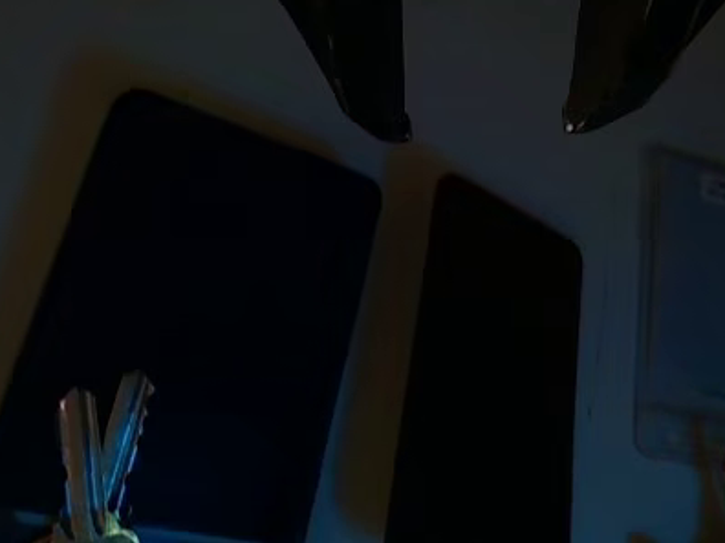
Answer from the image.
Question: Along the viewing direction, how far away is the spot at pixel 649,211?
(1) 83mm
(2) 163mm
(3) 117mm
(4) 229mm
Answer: 4

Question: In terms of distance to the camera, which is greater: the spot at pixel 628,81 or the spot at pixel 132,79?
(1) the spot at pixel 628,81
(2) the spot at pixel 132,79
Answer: 2

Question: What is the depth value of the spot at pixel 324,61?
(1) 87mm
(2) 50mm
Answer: 1

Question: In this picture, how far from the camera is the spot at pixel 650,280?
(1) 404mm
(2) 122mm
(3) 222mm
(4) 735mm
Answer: 3

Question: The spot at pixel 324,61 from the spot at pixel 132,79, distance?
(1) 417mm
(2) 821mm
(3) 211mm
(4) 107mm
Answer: 4

